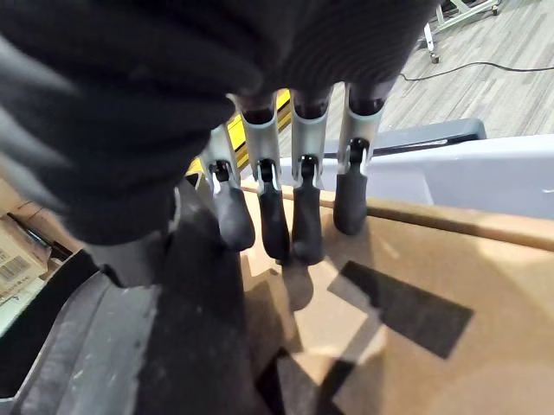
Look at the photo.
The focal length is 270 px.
Looking at this photo, is the point at <356, 348> farther from the camera than the point at <402, 56>?
Answer: Yes.
What's the z-distance of the point at <348, 343> from the camera (inches)? Leave out the unit.
Answer: 3.9
The point at <423, 264> and the point at <500, 276>: distance (inches)? Leave out the unit.
Answer: 0.9
From the viewpoint of this shot, is the point at <500, 276> under 2 inches away?
Answer: No.
